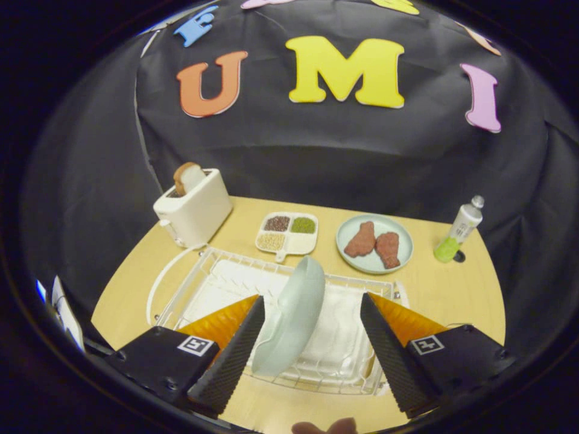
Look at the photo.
**The green-based bottle at (x=458, y=230) or pixel (x=392, y=234), farther from camera?**
pixel (x=392, y=234)

**Hey, which is nearer the camera, the white toaster at (x=193, y=208) or pixel (x=329, y=235)?**
the white toaster at (x=193, y=208)

**If you stretched a string from the green-based bottle at (x=458, y=230) straight to the white toaster at (x=193, y=208), how long would it be? Report lengths in cm.**
64.9 cm

**From where the camera sits, does pixel (x=372, y=222) lie nearer than pixel (x=327, y=352)? Write 1 for yes and 0 for no.**
0

**Which is further off, pixel (x=190, y=289) or pixel (x=360, y=240)?**
pixel (x=360, y=240)

